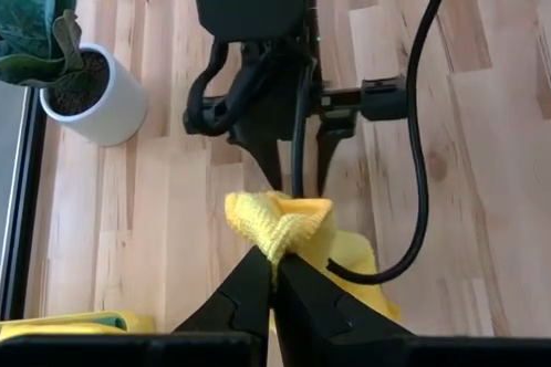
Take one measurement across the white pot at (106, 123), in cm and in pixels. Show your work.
Real size ≈ 9.3 cm
Edge pixels: (72, 129), (126, 68)
Size in the image = sqrt((126 - 72)^2 + (129 - 68)^2) = 81 px
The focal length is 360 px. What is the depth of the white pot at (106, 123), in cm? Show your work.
Distance from the camera = focal length * real size / size in the image = 360 * 9.3 / 81 = 41.3 cm
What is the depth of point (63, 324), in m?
0.36
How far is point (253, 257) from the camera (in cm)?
9.5
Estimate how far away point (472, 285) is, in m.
0.33
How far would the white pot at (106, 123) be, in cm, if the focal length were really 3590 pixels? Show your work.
Distance from the camera = focal length * real size / size in the image = 3590 * 9.3 / 81 = 412.2 cm
